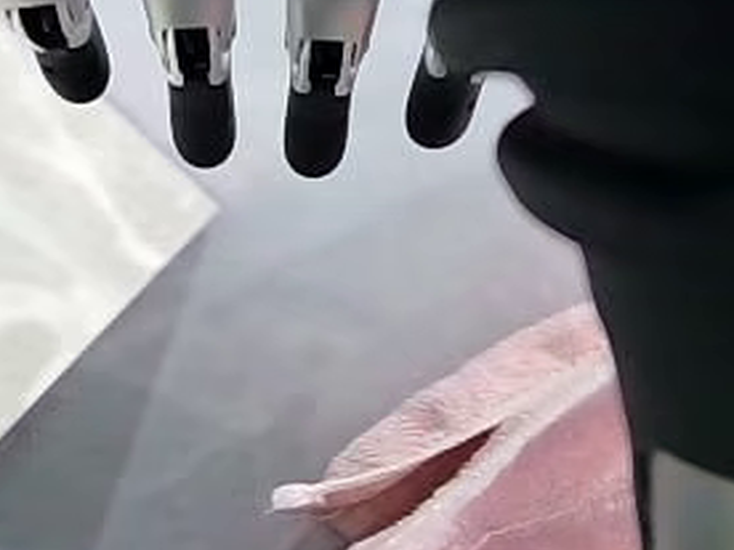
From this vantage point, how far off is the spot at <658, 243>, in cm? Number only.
6.5

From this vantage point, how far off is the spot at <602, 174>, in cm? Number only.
6.8

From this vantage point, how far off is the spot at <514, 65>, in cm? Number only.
7.2

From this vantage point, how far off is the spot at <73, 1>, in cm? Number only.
13.9

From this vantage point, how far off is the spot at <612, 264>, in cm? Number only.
7.2

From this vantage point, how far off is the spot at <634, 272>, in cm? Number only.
6.9

